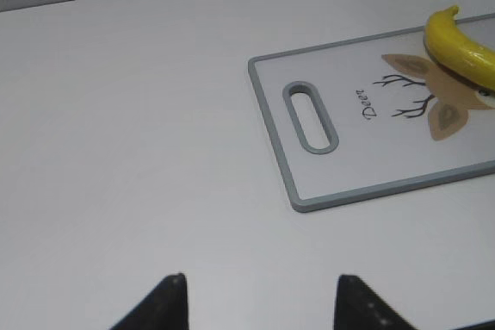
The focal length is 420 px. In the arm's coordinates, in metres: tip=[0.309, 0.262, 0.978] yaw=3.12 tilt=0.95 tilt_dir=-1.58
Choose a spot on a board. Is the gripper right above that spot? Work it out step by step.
Board: pixel (319, 194)
Going straight down, the gripper lands: below the picture
Error right in the picture: about 0.057 m
Error up in the picture: about 0.183 m
Picture right, in the arm's axes = (cos(yaw), sin(yaw)) = (cos(3.12), sin(3.12)) = (-1.000, 0.022)
Picture up, in the arm's axes = (-sin(yaw), cos(yaw)) = (-0.022, -1.000)
Move = error right * picture right + error up * picture up = 0.057 * (-1.000, 0.022) + 0.183 * (-0.022, -1.000) = (-0.061, -0.182) m
Goal = tip + move = (0.309, 0.262) + (-0.061, -0.182) = (0.248, 0.080) m
Distance to move = sqrt((-0.061)^2 + (-0.182)^2) = 0.192 m
Lined up (within 0.02 m)? 0.192 >= 0.02, so no
